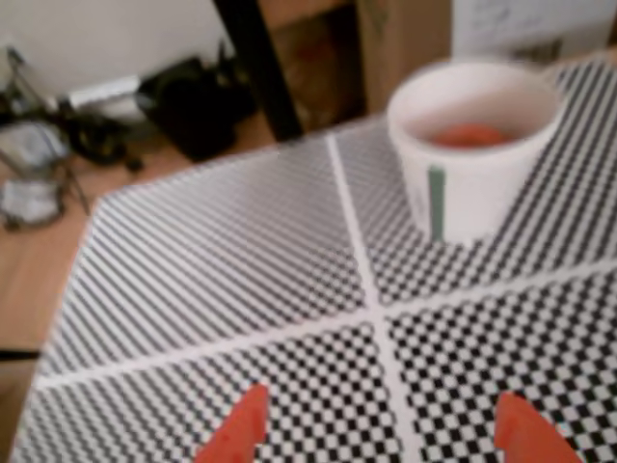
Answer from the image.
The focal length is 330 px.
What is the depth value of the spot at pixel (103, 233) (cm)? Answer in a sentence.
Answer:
The spot at pixel (103, 233) is at a depth of 34.6 cm.
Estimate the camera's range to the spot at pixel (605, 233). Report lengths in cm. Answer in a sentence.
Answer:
In camera coordinates, the spot at pixel (605, 233) has a depth of 22.5 cm.
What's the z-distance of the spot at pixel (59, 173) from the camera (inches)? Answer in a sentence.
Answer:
In this image, the depth of the spot at pixel (59, 173) is roughly 73.0 in.
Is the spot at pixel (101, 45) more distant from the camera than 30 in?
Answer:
yes
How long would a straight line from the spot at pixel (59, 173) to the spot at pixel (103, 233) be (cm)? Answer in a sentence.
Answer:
The Euclidean distance from the spot at pixel (59, 173) to the spot at pixel (103, 233) measures 193.6 cm.
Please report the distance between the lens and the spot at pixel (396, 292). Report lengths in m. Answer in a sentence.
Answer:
The estimated depth of the spot at pixel (396, 292) from the camera is 0.240 m.
